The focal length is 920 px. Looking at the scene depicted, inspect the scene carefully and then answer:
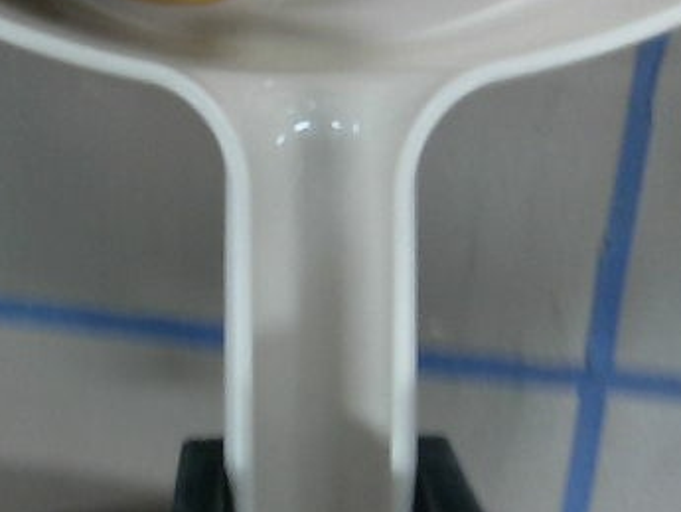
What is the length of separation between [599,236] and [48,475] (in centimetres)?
21.2

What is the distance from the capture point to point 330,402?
0.535 feet

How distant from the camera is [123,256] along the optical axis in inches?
12.46

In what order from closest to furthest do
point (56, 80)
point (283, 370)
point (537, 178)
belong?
point (283, 370) < point (56, 80) < point (537, 178)

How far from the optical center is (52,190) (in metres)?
0.312

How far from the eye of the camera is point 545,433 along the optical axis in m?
0.338

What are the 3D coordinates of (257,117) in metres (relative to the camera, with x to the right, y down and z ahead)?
(-0.015, -0.025, 0.164)

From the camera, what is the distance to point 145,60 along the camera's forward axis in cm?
16.3

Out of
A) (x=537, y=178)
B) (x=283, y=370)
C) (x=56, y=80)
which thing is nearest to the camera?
(x=283, y=370)

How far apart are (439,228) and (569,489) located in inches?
4.17

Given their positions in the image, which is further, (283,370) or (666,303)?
(666,303)

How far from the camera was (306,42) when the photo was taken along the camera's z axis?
0.213m

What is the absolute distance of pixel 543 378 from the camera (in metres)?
0.336

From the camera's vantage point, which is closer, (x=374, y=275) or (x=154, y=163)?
(x=374, y=275)

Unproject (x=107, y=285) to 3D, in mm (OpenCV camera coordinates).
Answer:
(-81, 10, 317)

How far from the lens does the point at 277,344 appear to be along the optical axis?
161mm

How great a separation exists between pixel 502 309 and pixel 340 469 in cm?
17.9

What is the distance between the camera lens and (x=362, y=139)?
16.7 cm

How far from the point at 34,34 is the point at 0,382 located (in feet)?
0.624

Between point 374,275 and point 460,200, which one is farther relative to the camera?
point 460,200

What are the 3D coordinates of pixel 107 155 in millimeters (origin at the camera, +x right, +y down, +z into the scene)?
(-80, -35, 312)

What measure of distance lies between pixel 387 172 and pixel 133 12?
0.269 feet
